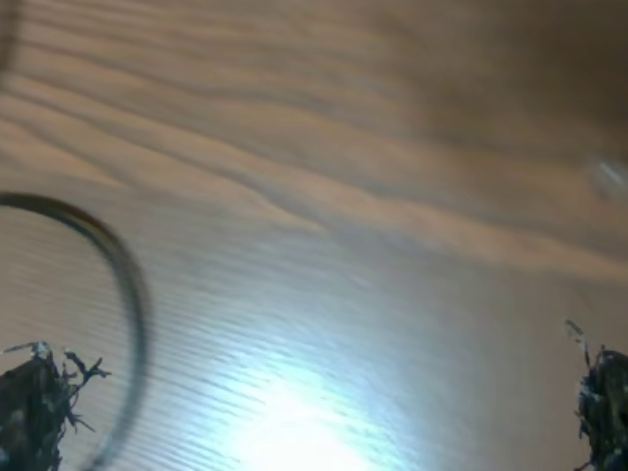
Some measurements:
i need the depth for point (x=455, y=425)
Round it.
Approximately 22 centimeters.
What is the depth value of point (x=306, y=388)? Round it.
Approximately 23 centimeters.
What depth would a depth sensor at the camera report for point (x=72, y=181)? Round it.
I'd estimate 26 centimeters.
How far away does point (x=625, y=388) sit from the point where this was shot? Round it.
It's roughly 8 centimeters from the lens.
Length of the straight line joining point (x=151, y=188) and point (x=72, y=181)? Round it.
~5 centimeters
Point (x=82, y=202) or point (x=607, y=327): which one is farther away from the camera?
It would be point (x=82, y=202).
